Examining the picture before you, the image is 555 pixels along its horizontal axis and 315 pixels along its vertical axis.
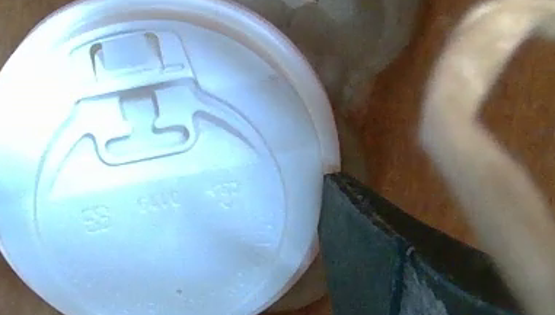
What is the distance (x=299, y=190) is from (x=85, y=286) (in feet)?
0.180

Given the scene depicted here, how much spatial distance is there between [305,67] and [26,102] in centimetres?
6.2

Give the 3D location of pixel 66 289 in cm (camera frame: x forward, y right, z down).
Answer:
(14.6, -5.0, 3.1)

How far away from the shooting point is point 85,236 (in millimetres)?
142

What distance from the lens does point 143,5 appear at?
0.427 ft

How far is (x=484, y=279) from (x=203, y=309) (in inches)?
3.19

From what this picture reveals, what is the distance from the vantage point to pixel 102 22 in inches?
5.09

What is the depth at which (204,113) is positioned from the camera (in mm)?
138

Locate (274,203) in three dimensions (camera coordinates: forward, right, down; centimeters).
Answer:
(14.6, -0.1, 1.0)

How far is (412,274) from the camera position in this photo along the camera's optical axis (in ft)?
0.311

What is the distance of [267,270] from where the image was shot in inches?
5.95

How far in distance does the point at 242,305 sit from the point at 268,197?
0.028m

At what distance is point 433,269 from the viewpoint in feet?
0.301

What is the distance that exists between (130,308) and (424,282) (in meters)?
0.083

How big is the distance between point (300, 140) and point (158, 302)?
0.168ft

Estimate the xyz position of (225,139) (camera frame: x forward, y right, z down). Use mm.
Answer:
(140, -12, -4)

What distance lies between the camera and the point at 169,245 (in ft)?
0.478

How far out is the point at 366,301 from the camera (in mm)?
117
